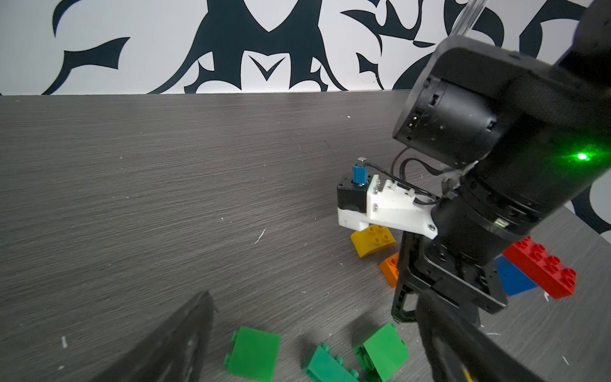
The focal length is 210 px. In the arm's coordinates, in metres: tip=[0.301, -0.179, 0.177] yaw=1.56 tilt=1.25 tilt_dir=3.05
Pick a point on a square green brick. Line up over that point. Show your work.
Square green brick: at (251, 360)
Going straight down, the gripper lands at: (277, 353)
Error right in the picture ~ -0.022 m
Error up in the picture ~ -0.004 m
Picture right, in the arm's axes = (cos(yaw), sin(yaw)) = (cos(1.56), sin(1.56)) = (0.011, 1.000)
Picture up, in the arm's axes = (-sin(yaw), cos(yaw)) = (-1.000, 0.011)
Move = error right * picture right + error up * picture up = -0.022 * (0.011, 1.000) + (-0.004) * (-1.000, 0.011) = (0.004, -0.022) m
Goal = tip + move = (0.301, -0.179) + (0.004, -0.022) = (0.305, -0.201) m
Length of the move = sqrt(0.004**2 + (-0.022)**2) = 0.022 m
Lined up before moving (within 0.02 m)? 0.022 >= 0.02, so no
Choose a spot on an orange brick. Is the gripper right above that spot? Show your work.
Orange brick: at (389, 264)
Going straight down, the gripper lands at: (277, 353)
Error right in the picture ~ 0.141 m
Error up in the picture ~ 0.096 m
Picture right, in the arm's axes = (cos(yaw), sin(yaw)) = (cos(1.56), sin(1.56)) = (0.011, 1.000)
Picture up, in the arm's axes = (-sin(yaw), cos(yaw)) = (-1.000, 0.011)
Move = error right * picture right + error up * picture up = 0.141 * (0.011, 1.000) + 0.096 * (-1.000, 0.011) = (-0.094, 0.142) m
Goal = tip + move = (0.301, -0.179) + (-0.094, 0.142) = (0.207, -0.037) m
Length of the move = sqrt((-0.094)**2 + 0.142**2) = 0.170 m
Lined up (within 0.02 m)? 0.170 >= 0.02, so no
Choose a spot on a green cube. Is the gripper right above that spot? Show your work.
Green cube: at (380, 353)
Going straight down, the gripper lands at: (277, 353)
Error right in the picture ~ 0.099 m
Error up in the picture ~ 0.003 m
Picture right, in the arm's axes = (cos(yaw), sin(yaw)) = (cos(1.56), sin(1.56)) = (0.011, 1.000)
Picture up, in the arm's axes = (-sin(yaw), cos(yaw)) = (-1.000, 0.011)
Move = error right * picture right + error up * picture up = 0.099 * (0.011, 1.000) + 0.003 * (-1.000, 0.011) = (-0.002, 0.099) m
Goal = tip + move = (0.301, -0.179) + (-0.002, 0.099) = (0.299, -0.080) m
Length of the move = sqrt((-0.002)**2 + 0.099**2) = 0.099 m
Lined up (within 0.02 m)? 0.099 >= 0.02, so no
